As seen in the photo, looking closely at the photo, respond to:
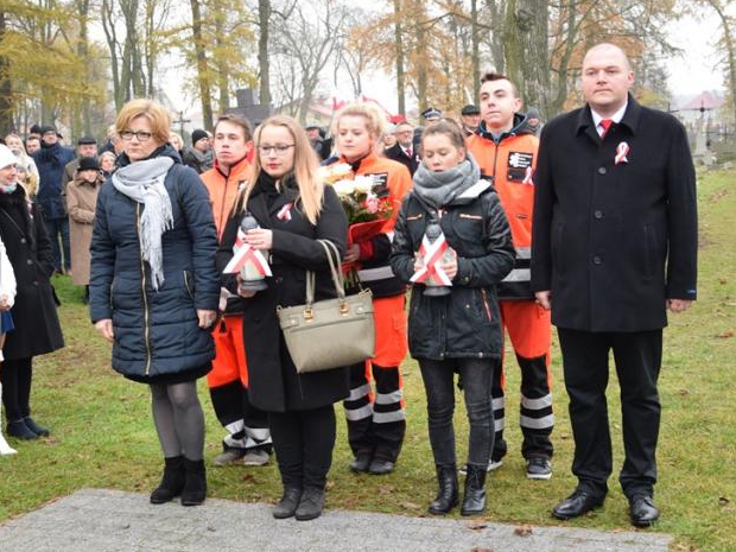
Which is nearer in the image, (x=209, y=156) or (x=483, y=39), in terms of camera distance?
(x=209, y=156)

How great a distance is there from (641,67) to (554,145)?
111ft

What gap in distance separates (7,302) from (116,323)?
1745mm

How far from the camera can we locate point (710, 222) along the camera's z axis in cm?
2064

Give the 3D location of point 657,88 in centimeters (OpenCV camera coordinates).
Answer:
(1394, -905, 4806)

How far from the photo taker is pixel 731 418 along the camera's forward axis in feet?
21.9

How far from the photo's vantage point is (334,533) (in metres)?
4.90

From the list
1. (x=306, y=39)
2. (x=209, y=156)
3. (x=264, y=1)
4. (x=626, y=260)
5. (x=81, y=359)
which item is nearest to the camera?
(x=626, y=260)

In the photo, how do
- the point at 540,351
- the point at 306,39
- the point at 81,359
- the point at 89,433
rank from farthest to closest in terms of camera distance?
the point at 306,39 > the point at 81,359 > the point at 89,433 > the point at 540,351

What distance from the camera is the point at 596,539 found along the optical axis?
4.61m

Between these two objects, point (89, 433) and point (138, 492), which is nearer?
point (138, 492)

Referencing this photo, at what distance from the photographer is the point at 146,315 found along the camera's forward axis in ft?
17.1

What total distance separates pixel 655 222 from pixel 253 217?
6.48 feet

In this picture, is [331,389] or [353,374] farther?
[353,374]

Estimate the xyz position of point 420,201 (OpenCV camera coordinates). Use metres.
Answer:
(0.28, -0.39, 5.19)

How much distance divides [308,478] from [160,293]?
49.2 inches

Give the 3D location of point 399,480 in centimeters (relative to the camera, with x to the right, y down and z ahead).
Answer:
(18, 119, 582)

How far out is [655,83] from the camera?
144 ft

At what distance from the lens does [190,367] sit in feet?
17.1

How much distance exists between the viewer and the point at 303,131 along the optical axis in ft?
17.3

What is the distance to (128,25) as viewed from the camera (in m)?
35.3

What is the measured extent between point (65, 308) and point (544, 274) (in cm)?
958

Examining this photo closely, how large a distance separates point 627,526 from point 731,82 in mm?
57934
